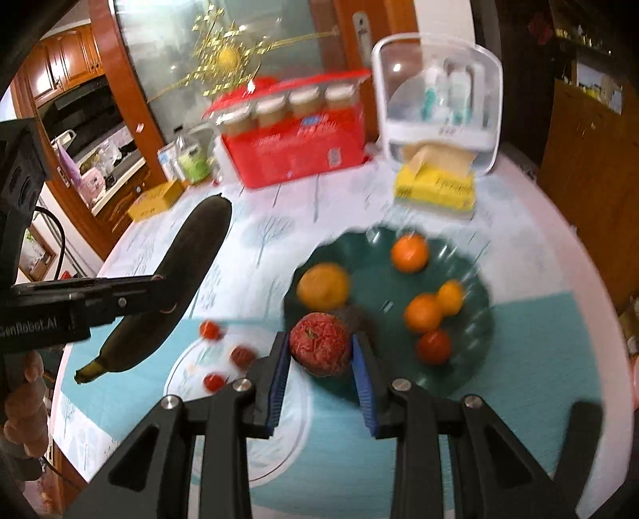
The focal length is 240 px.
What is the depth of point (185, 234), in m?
0.13
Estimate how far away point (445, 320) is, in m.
0.24
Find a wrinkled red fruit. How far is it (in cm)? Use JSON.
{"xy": [320, 348], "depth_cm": 10.5}
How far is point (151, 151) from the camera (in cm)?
59.6
